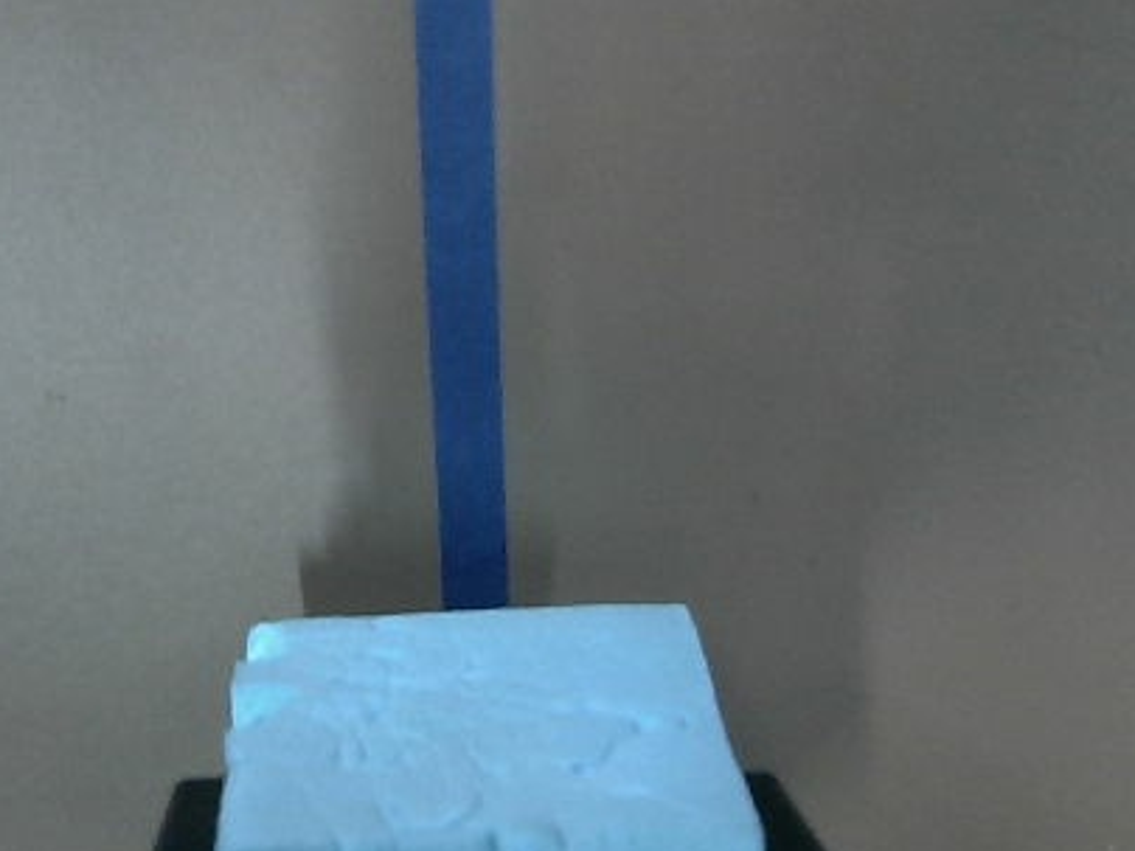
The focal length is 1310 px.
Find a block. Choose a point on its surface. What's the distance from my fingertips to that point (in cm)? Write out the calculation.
Where the fingertips would meet: pixel (472, 844), depth ≈ 16.0 cm
Block: pixel (493, 843), depth ≈ 13.9 cm
Ahead = object depth - fingertip depth = 13.9 - 16.0 = -2.1 cm
Right of the fingertips ≈ 0.1 cm
Down from the fingertips ≈ -0.8 cm
Total distance = √(ahead² + right² + down²) = √((-2.1)² + 0.1² + (-0.8)²) = 2.2 cm
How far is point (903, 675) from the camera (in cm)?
20.2
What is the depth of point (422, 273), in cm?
18.1
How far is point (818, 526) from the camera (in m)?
0.193
